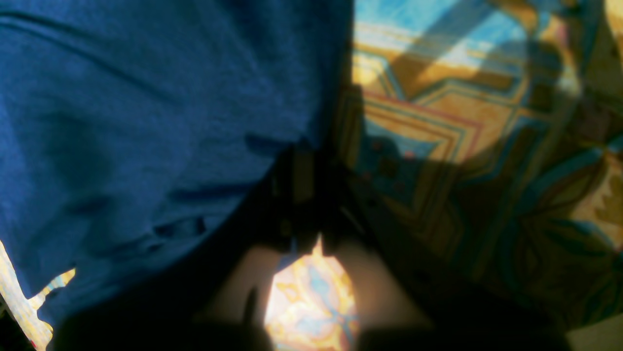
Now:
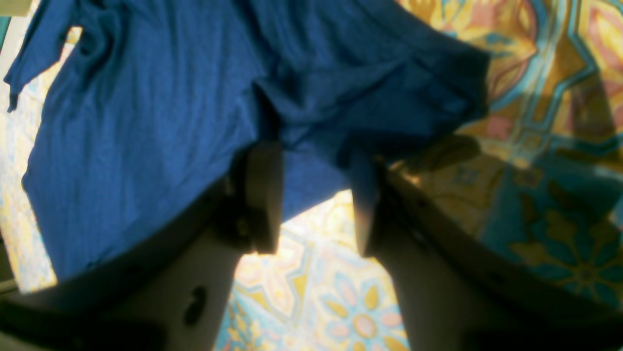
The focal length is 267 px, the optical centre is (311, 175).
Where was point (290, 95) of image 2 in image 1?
moved
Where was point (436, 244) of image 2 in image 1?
on the gripper
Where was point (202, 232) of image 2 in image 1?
on the gripper
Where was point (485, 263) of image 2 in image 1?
on the gripper
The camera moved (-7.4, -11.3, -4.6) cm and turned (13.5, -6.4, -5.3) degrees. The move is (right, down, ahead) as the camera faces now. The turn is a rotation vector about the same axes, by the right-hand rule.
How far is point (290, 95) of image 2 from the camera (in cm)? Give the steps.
Match in image 1: it moved, so can't triangulate
Estimated depth ≈ 16.4 cm
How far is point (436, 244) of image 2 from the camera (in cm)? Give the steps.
Match in image 1: it moves with the camera, so can't triangulate
Estimated depth ≈ 6.4 cm
